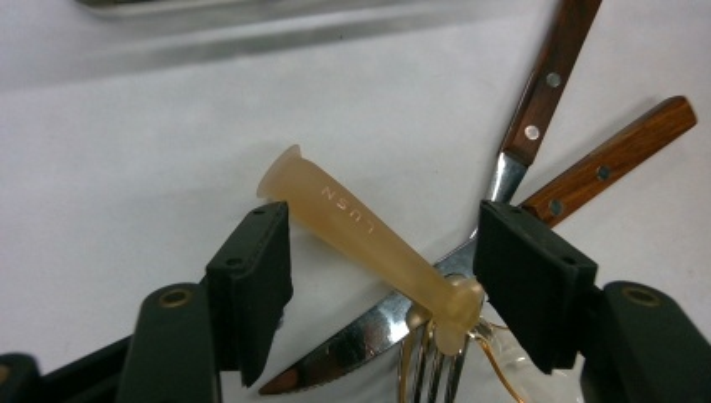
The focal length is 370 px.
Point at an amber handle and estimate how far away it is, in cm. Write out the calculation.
Position in the image: (668, 121)
Opposite edges: (600, 147), (622, 177)
Size in the image = √((622 - 600)² + (177 - 147)²) = 37 px
Actual size ≈ 1.5 cm
Depth = focal length × actual size / size in the image = 370 × 1.5 / 37 = 15.0 cm
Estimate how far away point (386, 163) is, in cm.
13.5
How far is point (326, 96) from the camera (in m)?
0.135
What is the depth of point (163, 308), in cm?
6.2
